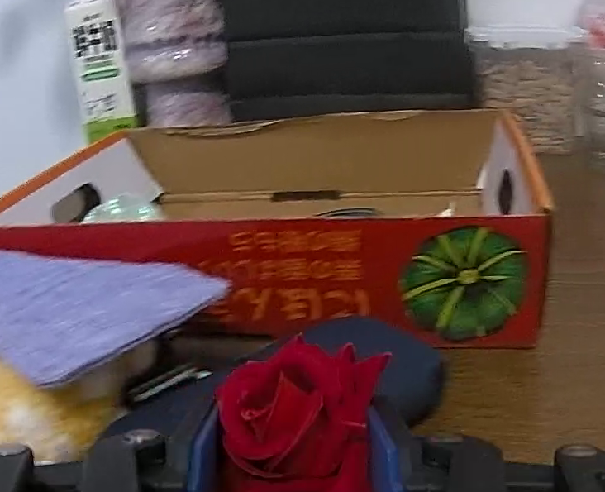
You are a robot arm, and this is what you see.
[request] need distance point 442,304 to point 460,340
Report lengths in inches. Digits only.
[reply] 0.9
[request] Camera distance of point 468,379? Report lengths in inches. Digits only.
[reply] 10.7
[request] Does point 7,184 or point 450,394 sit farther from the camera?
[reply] point 7,184
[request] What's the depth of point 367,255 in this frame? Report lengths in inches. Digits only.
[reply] 11.1
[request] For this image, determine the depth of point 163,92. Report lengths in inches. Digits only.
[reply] 27.3
